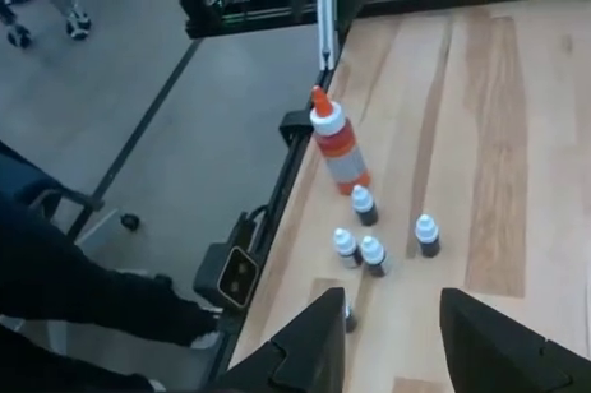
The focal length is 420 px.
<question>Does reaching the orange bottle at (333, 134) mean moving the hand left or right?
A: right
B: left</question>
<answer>B</answer>
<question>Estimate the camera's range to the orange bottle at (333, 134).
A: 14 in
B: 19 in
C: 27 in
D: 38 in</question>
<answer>A</answer>
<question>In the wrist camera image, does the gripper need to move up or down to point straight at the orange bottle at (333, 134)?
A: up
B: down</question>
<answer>A</answer>
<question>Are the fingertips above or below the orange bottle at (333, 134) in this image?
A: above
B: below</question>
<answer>B</answer>
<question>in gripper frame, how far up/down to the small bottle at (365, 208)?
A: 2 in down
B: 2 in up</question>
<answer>A</answer>
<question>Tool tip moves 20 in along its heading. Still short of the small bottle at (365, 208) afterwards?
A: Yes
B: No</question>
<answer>B</answer>
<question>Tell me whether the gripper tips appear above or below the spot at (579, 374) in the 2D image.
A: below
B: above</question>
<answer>B</answer>
